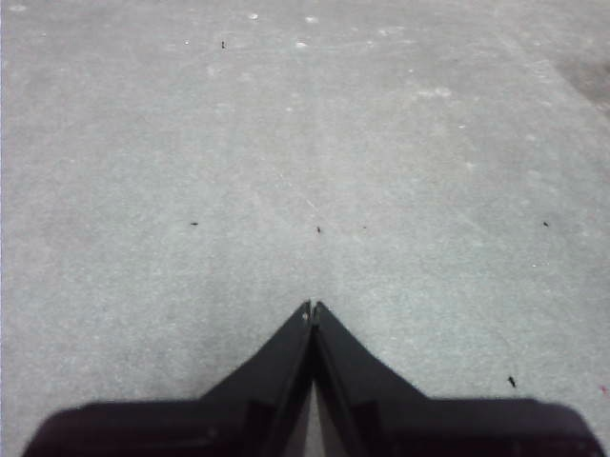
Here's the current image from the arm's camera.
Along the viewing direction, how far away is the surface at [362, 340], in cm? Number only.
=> 20.4
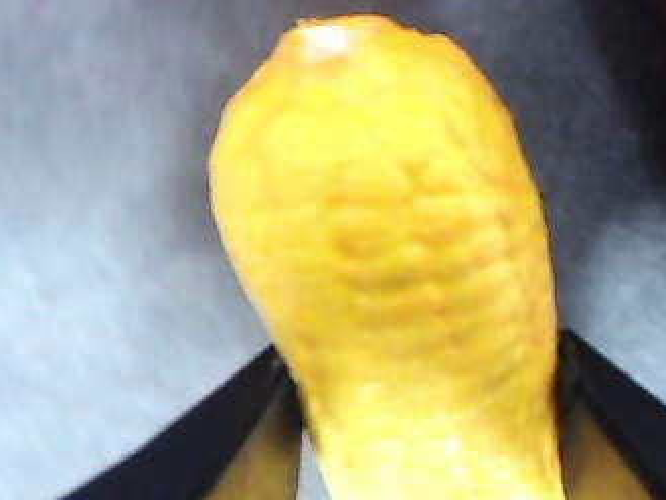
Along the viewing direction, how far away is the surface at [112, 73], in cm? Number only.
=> 13.4
